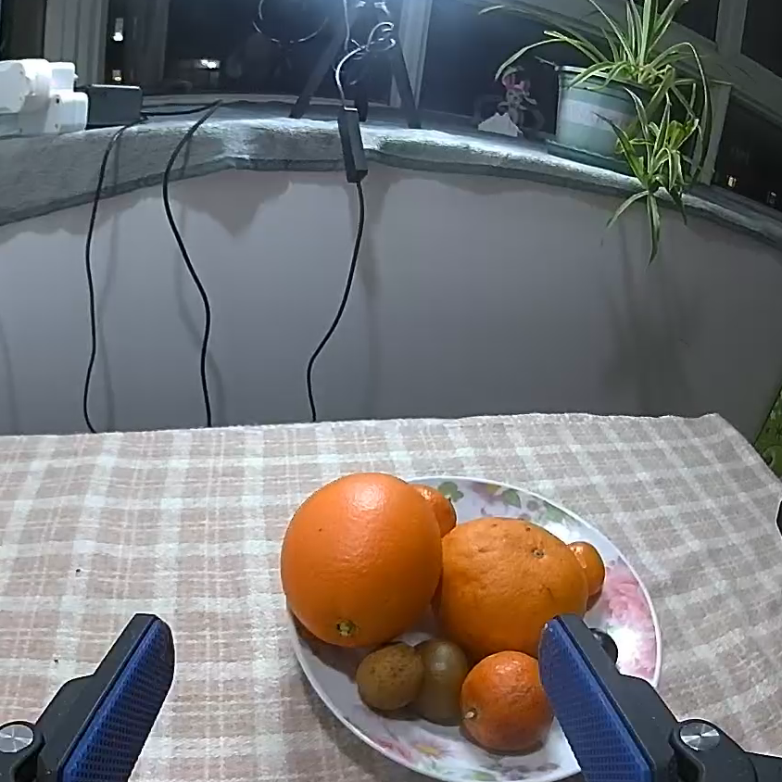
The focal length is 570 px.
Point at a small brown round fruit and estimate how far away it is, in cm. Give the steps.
Pixel: (391, 674)
Opposite edges: (358, 689), (423, 667)
Size in the image = sqrt((423 - 358)^2 + (689 - 667)^2) = 69 px
Actual size: about 2.6 cm
Distance from the camera = focal length * actual size / size in the image = 570 * 2.6 / 69 = 21.5 cm
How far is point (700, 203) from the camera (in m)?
0.528
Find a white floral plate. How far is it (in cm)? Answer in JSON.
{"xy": [437, 750], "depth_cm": 19.8}
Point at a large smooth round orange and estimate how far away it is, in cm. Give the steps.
Pixel: (359, 549)
Opposite edges: (360, 473), (360, 646)
Size in the image = 646 - 473 = 173 px
Actual size: about 6.8 cm
Distance from the camera = focal length * actual size / size in the image = 570 * 6.8 / 173 = 22.4 cm
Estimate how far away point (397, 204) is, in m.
0.491
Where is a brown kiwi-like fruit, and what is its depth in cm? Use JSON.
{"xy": [447, 666], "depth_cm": 21.7}
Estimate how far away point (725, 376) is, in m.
0.703
